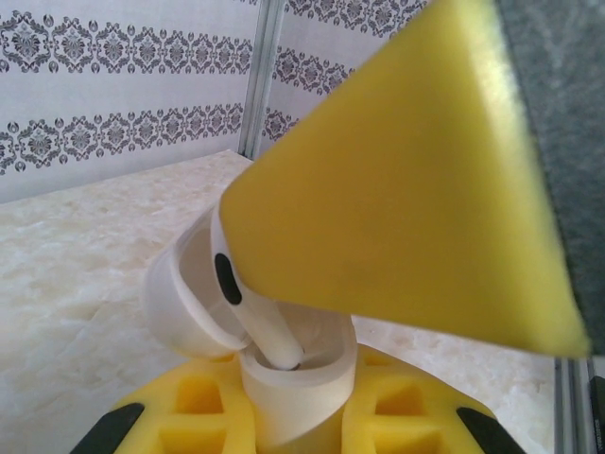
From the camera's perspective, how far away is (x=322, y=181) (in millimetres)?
41

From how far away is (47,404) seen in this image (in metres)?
0.30

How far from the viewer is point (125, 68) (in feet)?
1.92

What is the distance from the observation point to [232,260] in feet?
0.18

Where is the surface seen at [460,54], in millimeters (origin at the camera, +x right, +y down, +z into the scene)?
(14, -15, 31)

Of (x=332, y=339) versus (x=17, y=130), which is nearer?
(x=332, y=339)

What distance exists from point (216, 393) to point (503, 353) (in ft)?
1.67

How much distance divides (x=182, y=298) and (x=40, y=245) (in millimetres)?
497

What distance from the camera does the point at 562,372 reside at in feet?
1.53

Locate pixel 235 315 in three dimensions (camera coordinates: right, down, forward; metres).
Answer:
(-0.010, 0.014, 0.061)

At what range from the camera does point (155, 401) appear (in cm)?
6.2

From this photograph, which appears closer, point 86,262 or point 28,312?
point 28,312

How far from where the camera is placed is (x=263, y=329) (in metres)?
0.06

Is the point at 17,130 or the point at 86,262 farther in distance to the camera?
the point at 17,130

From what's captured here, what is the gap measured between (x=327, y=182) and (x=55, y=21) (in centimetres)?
60.5

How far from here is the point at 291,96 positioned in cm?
82.0

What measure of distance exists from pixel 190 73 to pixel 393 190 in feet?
2.45

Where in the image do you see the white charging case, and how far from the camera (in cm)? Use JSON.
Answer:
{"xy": [302, 383], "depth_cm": 5.9}
